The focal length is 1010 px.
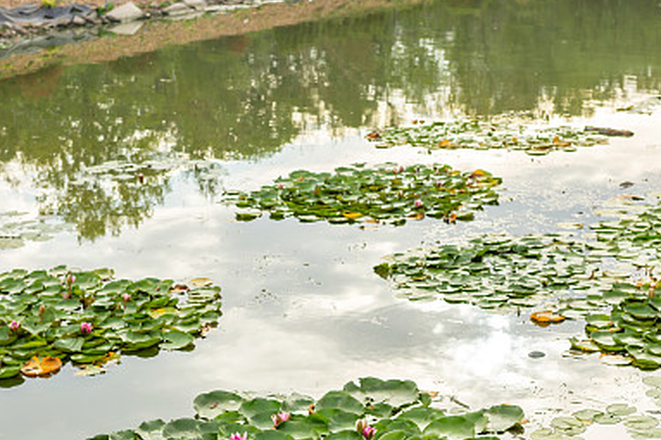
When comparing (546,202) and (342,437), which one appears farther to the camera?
(546,202)

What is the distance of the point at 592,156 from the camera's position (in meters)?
9.02

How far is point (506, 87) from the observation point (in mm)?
12624

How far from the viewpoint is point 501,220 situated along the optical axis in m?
7.28

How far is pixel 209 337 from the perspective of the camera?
5.50 meters

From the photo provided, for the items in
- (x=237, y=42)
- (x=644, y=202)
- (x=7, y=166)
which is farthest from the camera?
(x=237, y=42)

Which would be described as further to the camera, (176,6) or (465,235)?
(176,6)

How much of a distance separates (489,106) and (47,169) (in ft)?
16.3

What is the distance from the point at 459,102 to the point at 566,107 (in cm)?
127

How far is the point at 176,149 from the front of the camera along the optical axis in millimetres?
10079

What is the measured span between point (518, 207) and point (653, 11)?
46.0ft

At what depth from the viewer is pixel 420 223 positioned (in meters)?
7.34

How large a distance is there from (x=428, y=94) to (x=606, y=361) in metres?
7.84

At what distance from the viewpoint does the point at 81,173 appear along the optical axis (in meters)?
9.22

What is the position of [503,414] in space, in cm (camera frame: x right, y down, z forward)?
(75, 85, 433)

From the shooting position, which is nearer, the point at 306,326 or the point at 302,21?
the point at 306,326

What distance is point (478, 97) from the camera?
475 inches

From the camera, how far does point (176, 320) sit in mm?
5693

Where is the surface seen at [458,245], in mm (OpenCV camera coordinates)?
(850, 174, 6690)

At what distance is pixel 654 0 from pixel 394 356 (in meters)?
18.9

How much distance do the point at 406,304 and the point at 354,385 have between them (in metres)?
1.27

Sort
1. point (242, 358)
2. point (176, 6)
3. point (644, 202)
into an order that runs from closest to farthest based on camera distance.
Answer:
point (242, 358)
point (644, 202)
point (176, 6)

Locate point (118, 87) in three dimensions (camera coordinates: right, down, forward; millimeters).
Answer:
(-2831, -1763, 13671)
